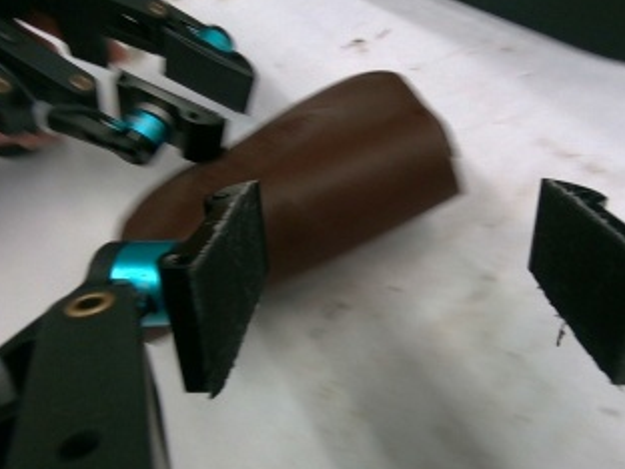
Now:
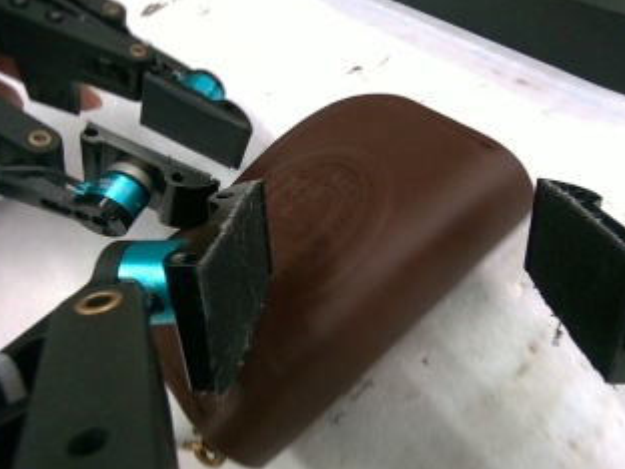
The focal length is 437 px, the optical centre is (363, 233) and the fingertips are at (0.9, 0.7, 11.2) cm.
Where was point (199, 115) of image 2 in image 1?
[211, 65]
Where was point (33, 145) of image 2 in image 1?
[75, 87]
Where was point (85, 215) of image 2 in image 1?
[118, 146]
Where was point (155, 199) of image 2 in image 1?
[174, 134]
